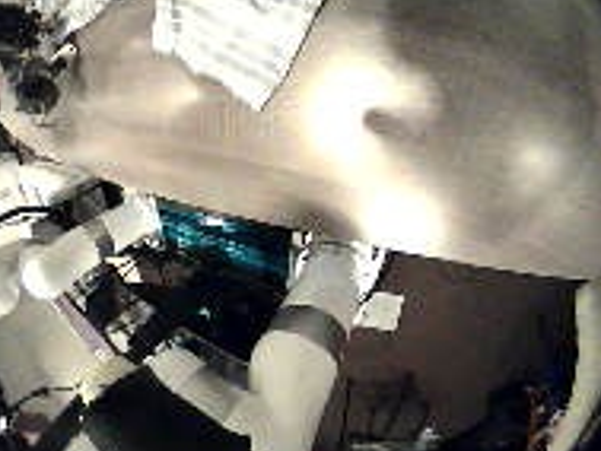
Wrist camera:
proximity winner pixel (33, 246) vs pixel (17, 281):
Pixel (17, 281)
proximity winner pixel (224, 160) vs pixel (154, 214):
Pixel (224, 160)
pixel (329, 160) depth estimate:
9 in
